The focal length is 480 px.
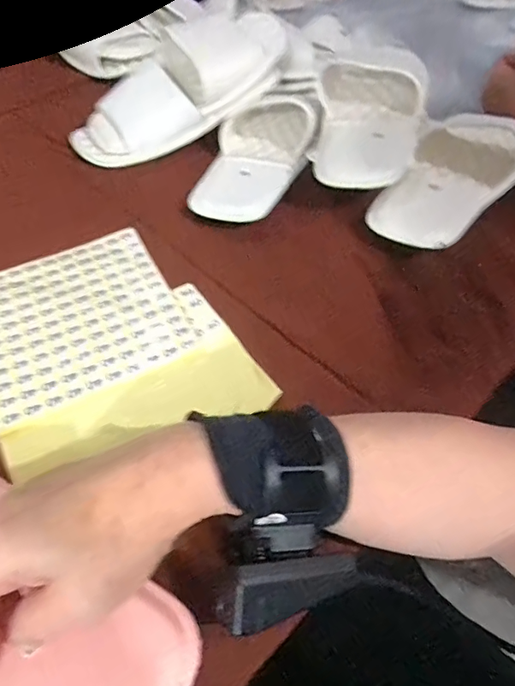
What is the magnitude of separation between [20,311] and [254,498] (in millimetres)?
260

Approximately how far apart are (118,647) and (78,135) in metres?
0.488

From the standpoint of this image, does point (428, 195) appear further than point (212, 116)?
No

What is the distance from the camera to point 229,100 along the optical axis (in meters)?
0.493

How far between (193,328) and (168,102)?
0.933ft

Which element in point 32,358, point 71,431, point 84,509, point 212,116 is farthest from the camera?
point 212,116

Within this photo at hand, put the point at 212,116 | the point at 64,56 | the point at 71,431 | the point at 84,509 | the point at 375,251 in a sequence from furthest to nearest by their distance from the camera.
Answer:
the point at 64,56, the point at 212,116, the point at 375,251, the point at 71,431, the point at 84,509

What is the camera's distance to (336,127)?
1.524 ft

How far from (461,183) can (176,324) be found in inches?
10.98

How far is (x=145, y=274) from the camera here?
1.298 feet

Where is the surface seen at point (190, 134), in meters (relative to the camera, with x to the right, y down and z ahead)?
(-0.071, -0.219, 0.507)

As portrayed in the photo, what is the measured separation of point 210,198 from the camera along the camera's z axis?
1.443 ft

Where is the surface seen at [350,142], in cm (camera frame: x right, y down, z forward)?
(8.7, -18.7, 44.9)

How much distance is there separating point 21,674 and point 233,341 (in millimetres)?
219

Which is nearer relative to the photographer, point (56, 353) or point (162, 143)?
point (56, 353)

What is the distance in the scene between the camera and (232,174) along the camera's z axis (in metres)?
0.466

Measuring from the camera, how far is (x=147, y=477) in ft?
0.651

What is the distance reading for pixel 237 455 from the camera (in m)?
0.215

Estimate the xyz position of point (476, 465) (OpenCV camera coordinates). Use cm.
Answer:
(12.8, 7.2, 28.1)

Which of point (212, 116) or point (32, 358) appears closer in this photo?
point (32, 358)

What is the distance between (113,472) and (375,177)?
33.7 centimetres

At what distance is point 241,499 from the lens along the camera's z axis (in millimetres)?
215

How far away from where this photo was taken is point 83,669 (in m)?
0.219
